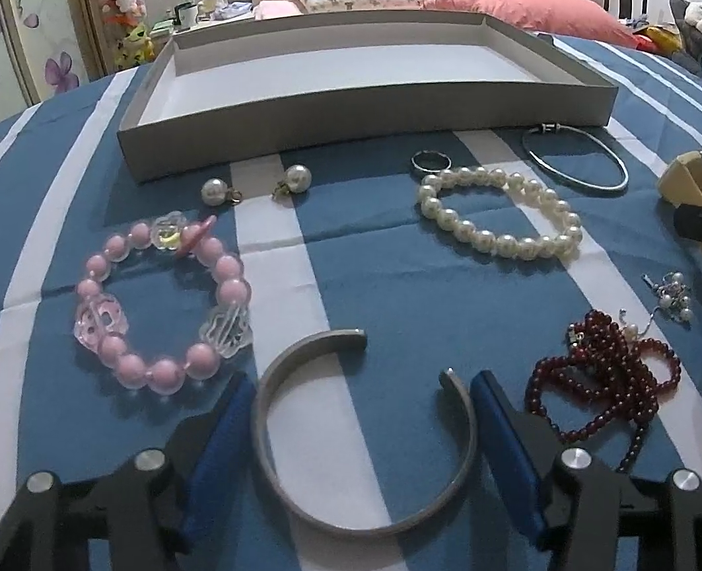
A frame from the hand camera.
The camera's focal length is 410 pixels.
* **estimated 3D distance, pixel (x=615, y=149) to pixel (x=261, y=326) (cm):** 25
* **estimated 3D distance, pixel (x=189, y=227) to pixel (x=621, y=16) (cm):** 291
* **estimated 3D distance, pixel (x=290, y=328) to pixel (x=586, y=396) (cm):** 11
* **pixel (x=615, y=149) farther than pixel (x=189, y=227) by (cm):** 6
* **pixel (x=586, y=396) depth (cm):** 12
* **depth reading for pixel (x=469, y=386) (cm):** 13
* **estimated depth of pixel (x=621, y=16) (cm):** 173
